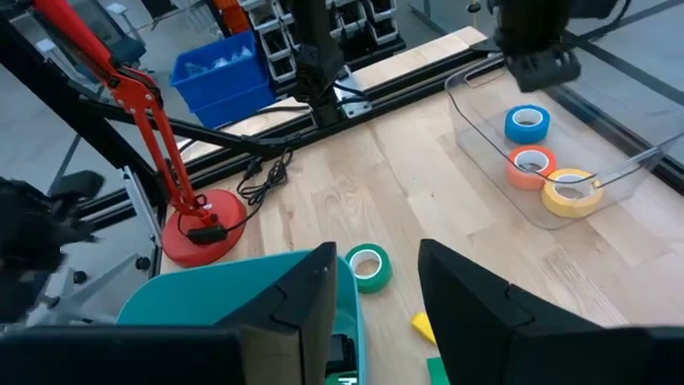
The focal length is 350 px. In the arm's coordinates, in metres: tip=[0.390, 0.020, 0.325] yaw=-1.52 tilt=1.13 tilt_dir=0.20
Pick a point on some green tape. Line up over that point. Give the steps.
Green tape: at (367, 251)
Going straight down, the gripper lands: below the picture
Gap right in the picture ≈ -0.069 m
Gap up in the picture ≈ 0.200 m
Picture right, in the arm's axes = (cos(yaw), sin(yaw)) = (cos(-1.52), sin(-1.52)) = (0.051, -0.999)
Picture up, in the arm's axes = (-sin(yaw), cos(yaw)) = (0.999, 0.051)
Move = gap right * picture right + gap up * picture up = -0.069 * (0.051, -0.999) + 0.200 * (0.999, 0.051) = (0.196, 0.079) m
New position = tip + move = (0.390, 0.020) + (0.196, 0.079) = (0.586, 0.099) m
Distance to move = sqrt(0.196^2 + 0.079^2) = 0.211 m
Lined up before moving (within 0.02 m)? 0.211 >= 0.02, so no
